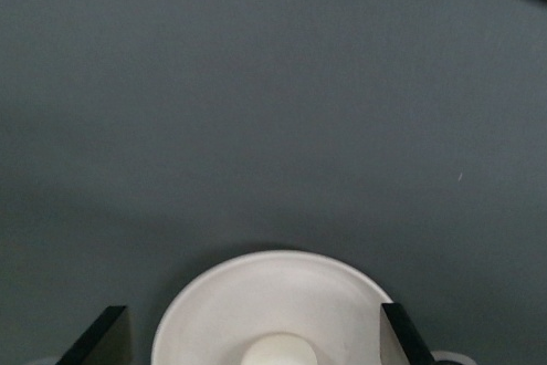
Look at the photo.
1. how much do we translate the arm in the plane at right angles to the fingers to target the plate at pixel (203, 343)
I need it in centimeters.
5.4cm left, then 9.0cm down.
